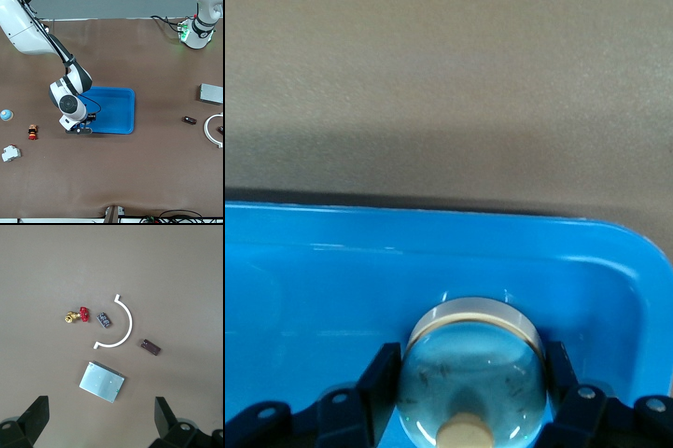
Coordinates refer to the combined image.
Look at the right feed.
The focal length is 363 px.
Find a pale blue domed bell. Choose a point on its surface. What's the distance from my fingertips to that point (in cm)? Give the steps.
Where the fingertips would meet: pixel (472, 356), depth ≈ 16.4 cm
Pale blue domed bell: pixel (473, 386), depth ≈ 12.0 cm
Ahead = object depth − fingertip depth = 12.0 − 16.4 = -4.4 cm
Right of the fingertips ≈ 0.3 cm
Down from the fingertips ≈ -0.6 cm
Distance = √(ahead² + right² + down²) = √((-4.4)² + 0.3² + (-0.6)²) = 4.5 cm
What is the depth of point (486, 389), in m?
0.120
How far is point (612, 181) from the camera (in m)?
0.142
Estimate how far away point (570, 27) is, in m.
0.128
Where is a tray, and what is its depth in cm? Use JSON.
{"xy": [643, 257], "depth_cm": 11.7}
